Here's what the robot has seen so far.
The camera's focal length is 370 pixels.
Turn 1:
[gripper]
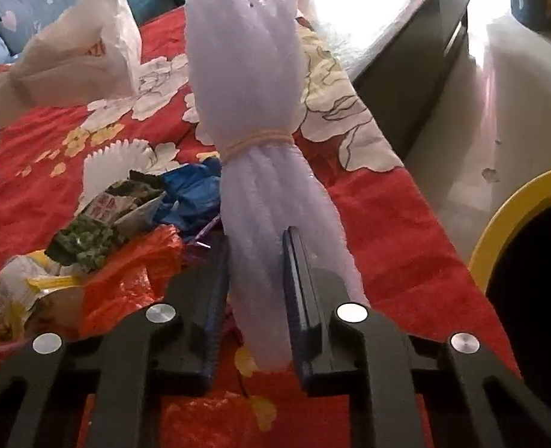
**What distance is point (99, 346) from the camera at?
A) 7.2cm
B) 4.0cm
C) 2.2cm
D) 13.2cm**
A)

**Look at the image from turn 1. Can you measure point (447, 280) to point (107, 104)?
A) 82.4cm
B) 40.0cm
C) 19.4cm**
B)

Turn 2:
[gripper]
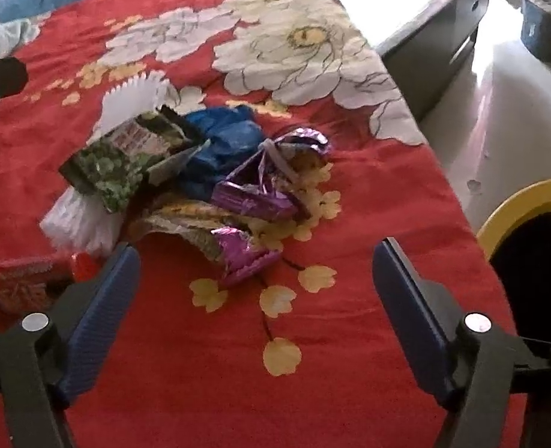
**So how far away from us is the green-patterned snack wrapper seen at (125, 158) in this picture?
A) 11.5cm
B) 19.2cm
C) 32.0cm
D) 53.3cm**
B)

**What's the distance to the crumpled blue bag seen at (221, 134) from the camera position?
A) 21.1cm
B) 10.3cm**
A)

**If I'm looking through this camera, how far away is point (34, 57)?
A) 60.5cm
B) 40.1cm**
B)

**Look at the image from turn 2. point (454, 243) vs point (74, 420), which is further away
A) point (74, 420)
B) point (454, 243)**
B)

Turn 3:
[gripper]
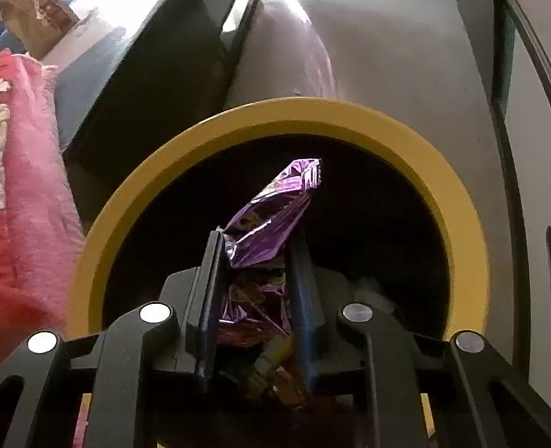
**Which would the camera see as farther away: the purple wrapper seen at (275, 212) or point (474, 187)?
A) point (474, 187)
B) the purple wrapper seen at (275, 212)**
A)

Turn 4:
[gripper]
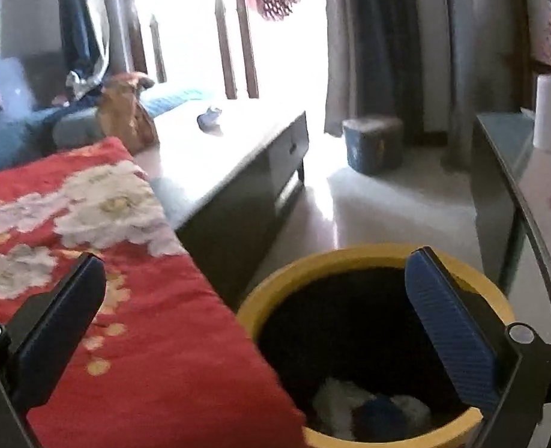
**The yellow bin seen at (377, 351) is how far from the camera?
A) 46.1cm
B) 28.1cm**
A)

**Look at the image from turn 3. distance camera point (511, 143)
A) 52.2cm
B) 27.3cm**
A)

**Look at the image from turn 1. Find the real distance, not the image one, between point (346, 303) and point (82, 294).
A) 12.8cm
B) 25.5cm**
A)

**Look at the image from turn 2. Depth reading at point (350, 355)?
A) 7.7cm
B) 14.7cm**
B)

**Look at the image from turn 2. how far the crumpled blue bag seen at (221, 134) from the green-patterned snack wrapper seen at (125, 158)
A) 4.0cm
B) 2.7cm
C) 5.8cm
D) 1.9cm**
C)

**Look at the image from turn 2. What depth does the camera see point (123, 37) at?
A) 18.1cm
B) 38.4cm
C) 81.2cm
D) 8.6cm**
B)

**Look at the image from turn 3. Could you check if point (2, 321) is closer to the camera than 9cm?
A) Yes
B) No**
B)

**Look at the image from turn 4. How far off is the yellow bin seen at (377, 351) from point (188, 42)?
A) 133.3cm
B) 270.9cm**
B)

